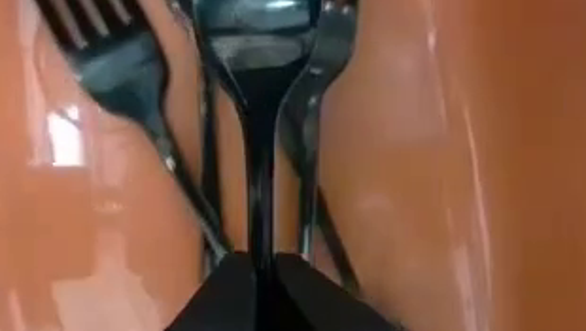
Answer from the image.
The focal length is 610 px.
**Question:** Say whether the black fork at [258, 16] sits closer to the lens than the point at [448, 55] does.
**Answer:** Yes.

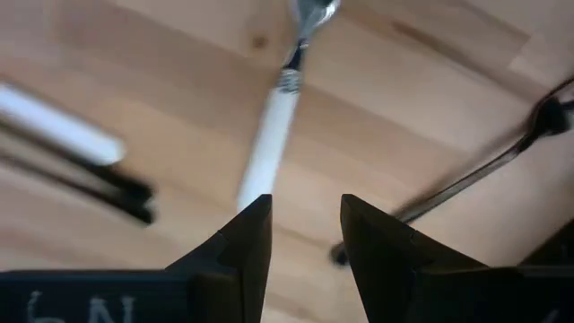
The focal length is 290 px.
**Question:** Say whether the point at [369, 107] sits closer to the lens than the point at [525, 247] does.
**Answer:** Yes.

